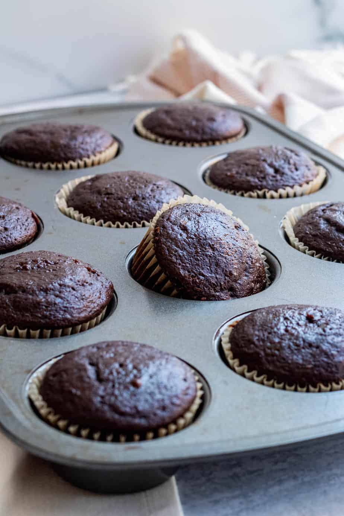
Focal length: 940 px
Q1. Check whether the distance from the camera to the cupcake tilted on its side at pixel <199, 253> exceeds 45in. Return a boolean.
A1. False

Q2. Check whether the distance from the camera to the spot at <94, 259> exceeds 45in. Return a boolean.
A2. False

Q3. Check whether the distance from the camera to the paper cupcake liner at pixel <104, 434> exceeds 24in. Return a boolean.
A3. False

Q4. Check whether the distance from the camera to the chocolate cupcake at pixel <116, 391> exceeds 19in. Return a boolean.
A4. False

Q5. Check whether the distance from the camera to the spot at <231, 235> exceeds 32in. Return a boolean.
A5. False

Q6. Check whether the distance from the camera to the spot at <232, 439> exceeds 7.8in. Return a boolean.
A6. True

